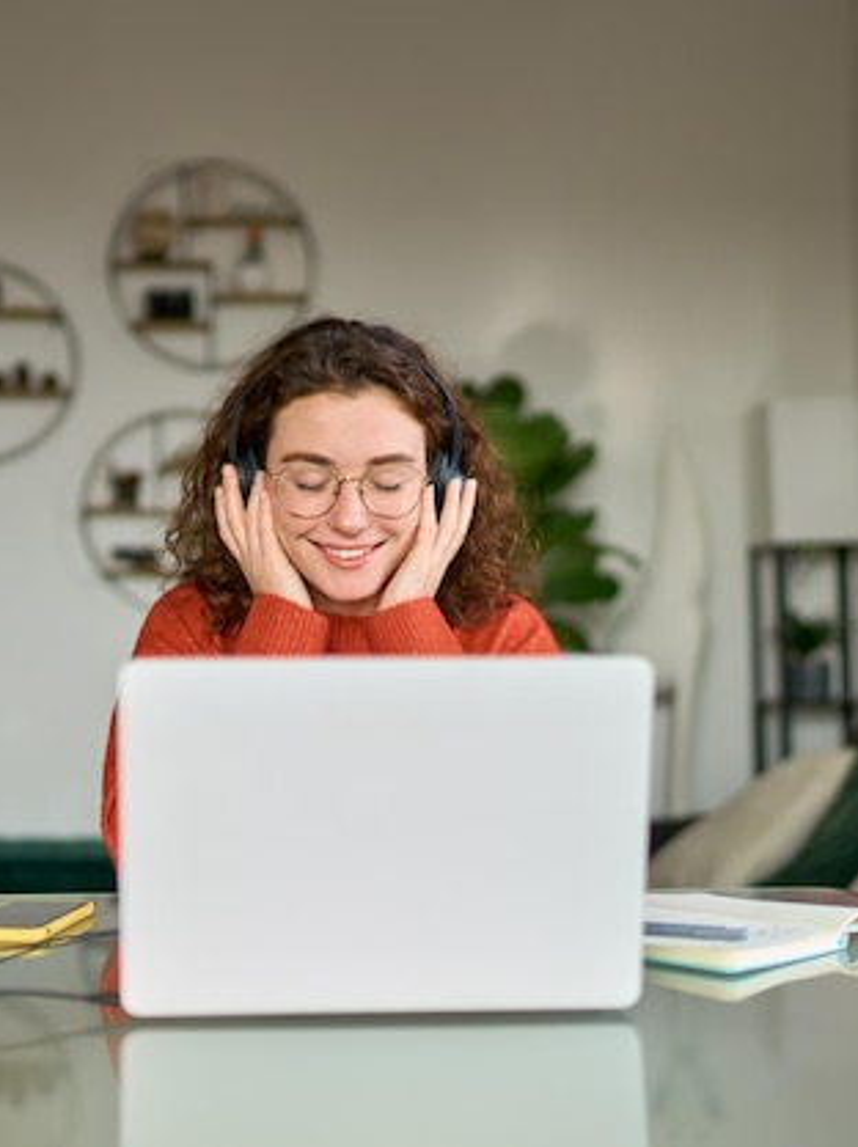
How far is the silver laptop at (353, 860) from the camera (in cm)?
90.2
